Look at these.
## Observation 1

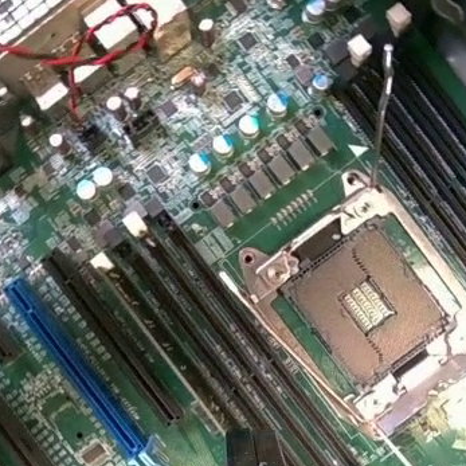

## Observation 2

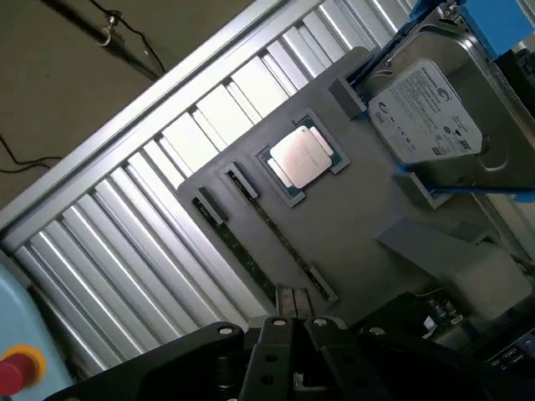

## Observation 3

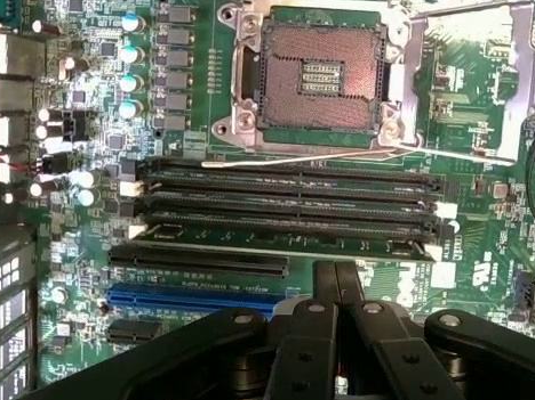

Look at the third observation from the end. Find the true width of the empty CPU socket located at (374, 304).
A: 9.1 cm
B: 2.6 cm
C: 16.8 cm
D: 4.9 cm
D: 4.9 cm
